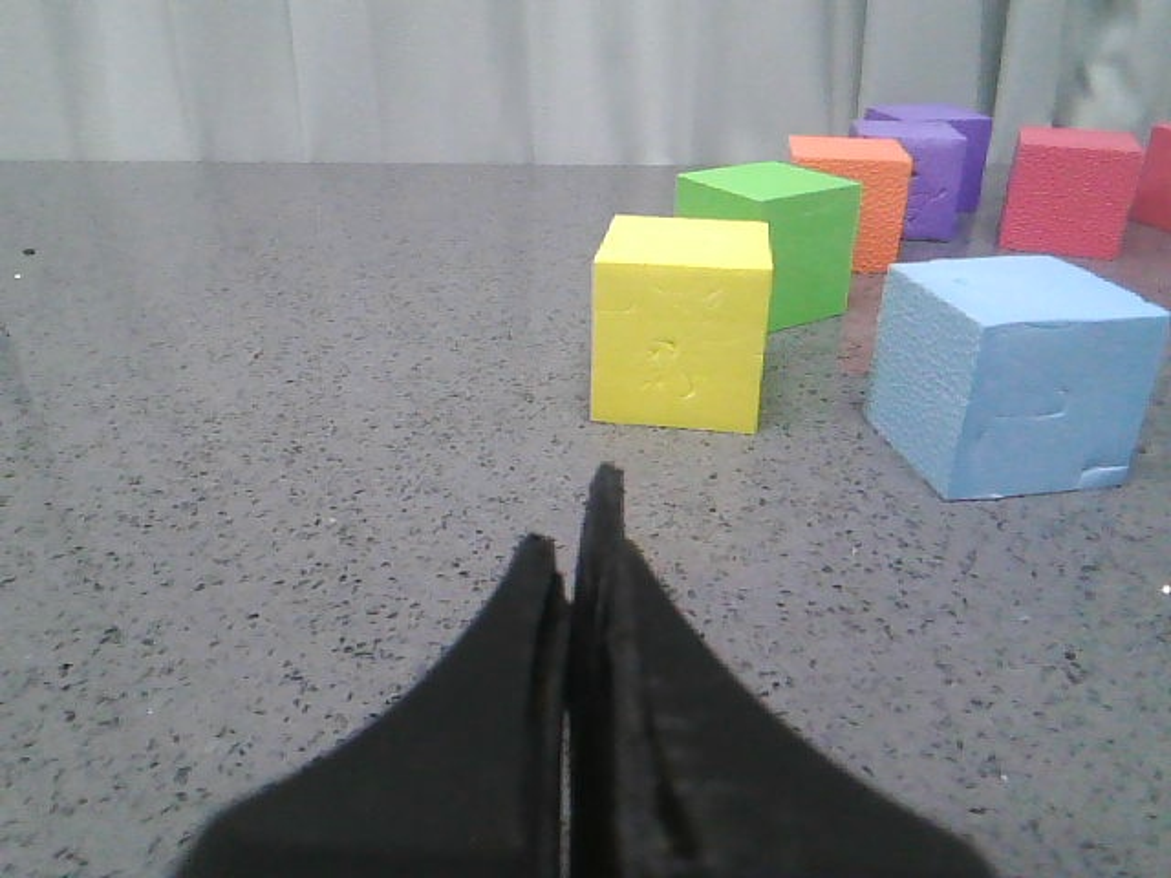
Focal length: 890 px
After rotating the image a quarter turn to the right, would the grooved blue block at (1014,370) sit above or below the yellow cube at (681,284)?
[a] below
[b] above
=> a
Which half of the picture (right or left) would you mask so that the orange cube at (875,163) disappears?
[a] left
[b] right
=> b
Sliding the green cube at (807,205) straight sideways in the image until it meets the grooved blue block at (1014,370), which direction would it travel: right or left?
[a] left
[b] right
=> b
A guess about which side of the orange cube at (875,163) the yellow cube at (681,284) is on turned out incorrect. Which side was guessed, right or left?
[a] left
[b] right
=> b
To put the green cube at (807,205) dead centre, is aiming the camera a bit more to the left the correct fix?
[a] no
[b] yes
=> a
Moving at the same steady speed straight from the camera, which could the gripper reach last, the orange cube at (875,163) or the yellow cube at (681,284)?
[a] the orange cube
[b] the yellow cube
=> a
